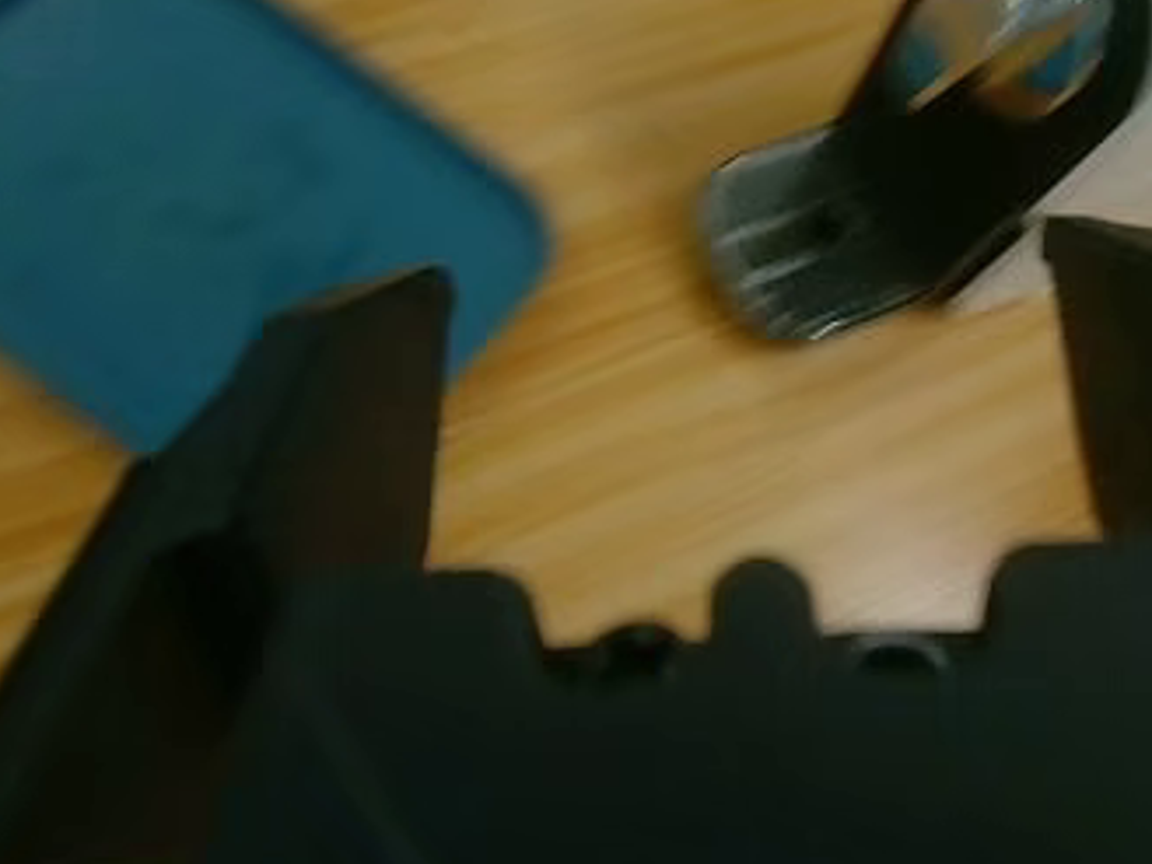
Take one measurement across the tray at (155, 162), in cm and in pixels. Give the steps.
Physical size ≈ 16.9 cm
Opposite edges: (33, 377), (299, 21)
Size in the image = √((299 - 33)² + (377 - 21)²) = 444 px
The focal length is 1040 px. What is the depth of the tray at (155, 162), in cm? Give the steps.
Depth = focal length × physical size / size in the image = 1040 × 16.9 / 444 = 39.6 cm
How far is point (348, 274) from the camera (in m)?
0.40
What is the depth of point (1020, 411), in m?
0.44
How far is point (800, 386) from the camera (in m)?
0.42
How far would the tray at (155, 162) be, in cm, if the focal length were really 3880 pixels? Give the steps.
Depth = focal length × physical size / size in the image = 3880 × 16.9 / 444 = 147.7 cm
